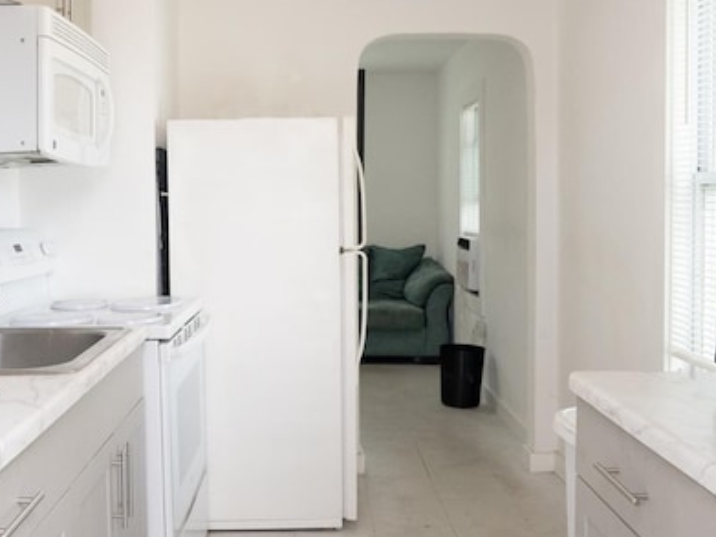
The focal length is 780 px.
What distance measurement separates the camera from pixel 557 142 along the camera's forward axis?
12.8 ft

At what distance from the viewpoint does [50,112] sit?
222 centimetres

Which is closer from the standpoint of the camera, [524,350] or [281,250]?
[281,250]

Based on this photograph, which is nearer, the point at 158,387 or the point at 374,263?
the point at 158,387

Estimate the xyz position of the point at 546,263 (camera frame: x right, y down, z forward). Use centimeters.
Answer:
(92, -3, 393)

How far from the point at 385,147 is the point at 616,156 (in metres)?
4.49

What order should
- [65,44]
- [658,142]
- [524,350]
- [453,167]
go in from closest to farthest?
1. [65,44]
2. [658,142]
3. [524,350]
4. [453,167]

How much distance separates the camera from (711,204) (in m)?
2.57

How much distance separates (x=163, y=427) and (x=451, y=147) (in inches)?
190

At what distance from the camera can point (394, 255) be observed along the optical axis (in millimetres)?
7115

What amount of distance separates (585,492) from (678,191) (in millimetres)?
1425

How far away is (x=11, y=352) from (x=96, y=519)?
2.23 feet

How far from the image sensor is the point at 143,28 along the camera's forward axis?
307cm

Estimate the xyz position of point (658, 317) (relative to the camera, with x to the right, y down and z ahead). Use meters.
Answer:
(1.03, 0.17, 2.82)

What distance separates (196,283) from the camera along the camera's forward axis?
3.11 metres

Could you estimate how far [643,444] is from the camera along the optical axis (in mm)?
1392

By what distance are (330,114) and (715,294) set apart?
1941mm

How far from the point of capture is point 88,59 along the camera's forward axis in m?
2.58

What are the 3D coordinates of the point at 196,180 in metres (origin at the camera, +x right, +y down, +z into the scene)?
(-0.64, -0.35, 3.06)

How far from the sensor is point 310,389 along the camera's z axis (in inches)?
125

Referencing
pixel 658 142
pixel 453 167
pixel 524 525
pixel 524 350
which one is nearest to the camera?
pixel 658 142

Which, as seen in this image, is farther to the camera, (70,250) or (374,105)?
(374,105)

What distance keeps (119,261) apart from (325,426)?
106cm
